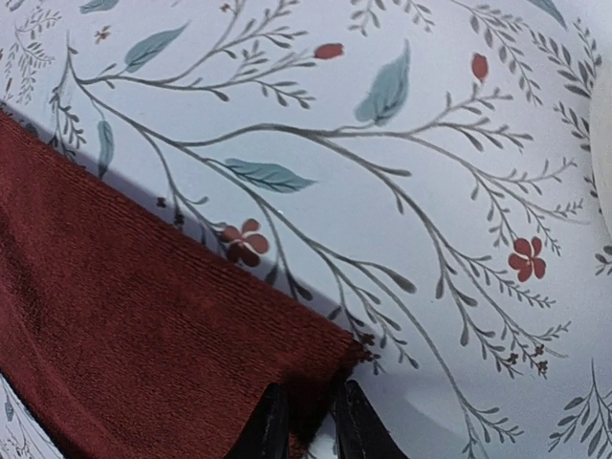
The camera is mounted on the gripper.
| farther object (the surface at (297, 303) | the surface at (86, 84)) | The surface at (86, 84). |
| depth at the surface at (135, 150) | 10.9 cm. |
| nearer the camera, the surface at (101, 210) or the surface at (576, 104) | The surface at (576, 104). |
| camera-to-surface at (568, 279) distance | 8.2 cm. |
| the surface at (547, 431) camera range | 8.1 cm. |
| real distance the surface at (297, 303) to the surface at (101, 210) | 8.0 cm. |
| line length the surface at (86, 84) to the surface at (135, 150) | 5.2 cm. |
